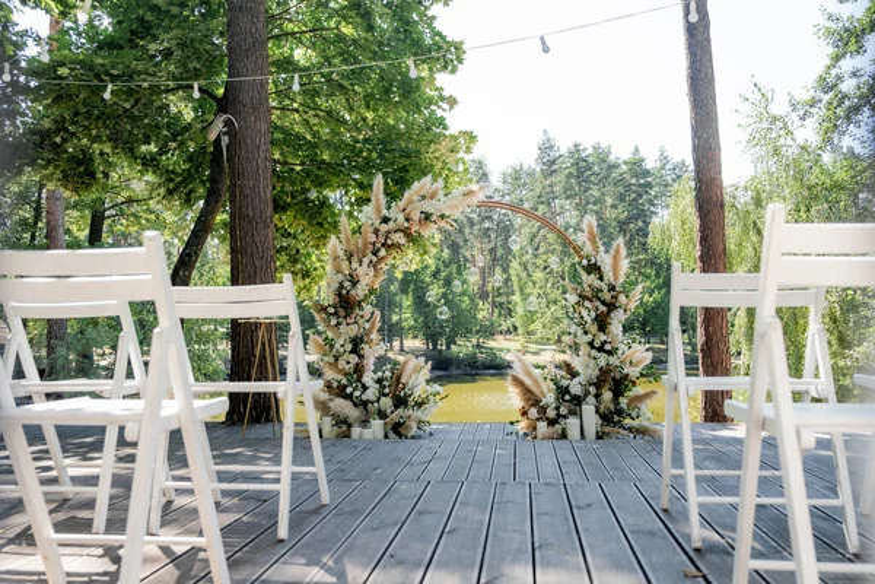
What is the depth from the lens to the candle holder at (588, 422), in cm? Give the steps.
Edges: (588, 404), (589, 440)
Physical size parallel to the image plane ≈ 22.3 cm
Size in pixels = sqrt((589 - 588)^2 + (440 - 404)^2) = 36 px
Focal length ≈ 700 px
Depth = focal length * physical size / size in pixels = 700 * 22.3 / 36 = 433.6 cm
